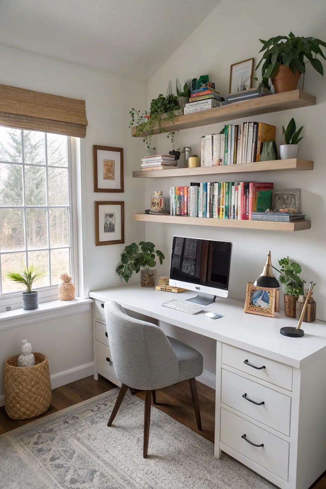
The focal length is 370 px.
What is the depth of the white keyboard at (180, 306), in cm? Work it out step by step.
Edges: (161, 304), (204, 308)
Real span ≈ 28.1 cm
Span in pixels = sqrt((204 - 161)^2 + (308 - 304)^2) = 43 px
Distance = focal length * real span / span in pixels = 370 * 28.1 / 43 = 241.8 cm
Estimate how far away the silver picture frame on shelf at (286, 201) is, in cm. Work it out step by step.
Edges: (272, 200), (300, 200)
Real span ≈ 17.1 cm
Span in pixels = 300 - 272 = 28 px
Distance = focal length * real span / span in pixels = 370 * 17.1 / 28 = 226.0 cm
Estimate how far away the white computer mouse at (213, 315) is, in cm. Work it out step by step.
Edges: (204, 313), (221, 317)
Real span ≈ 10.7 cm
Span in pixels = sqrt((221 - 204)^2 + (317 - 313)^2) = 17 px
Distance = focal length * real span / span in pixels = 370 * 10.7 / 17 = 232.9 cm
